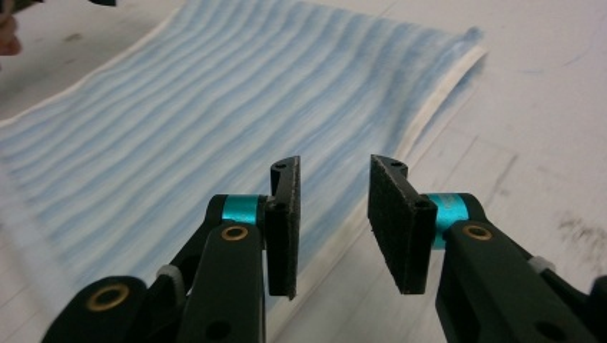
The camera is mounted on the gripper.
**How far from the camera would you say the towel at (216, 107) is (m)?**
It's about 0.212 m away.

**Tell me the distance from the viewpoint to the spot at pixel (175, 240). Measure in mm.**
Approximately 154 mm.

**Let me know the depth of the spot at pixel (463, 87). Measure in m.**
0.183 m from the camera.

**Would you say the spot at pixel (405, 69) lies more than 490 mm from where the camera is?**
no

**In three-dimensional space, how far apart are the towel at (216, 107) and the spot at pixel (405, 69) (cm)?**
~12.8 cm

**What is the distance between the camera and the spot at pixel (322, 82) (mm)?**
It's about 208 mm away.

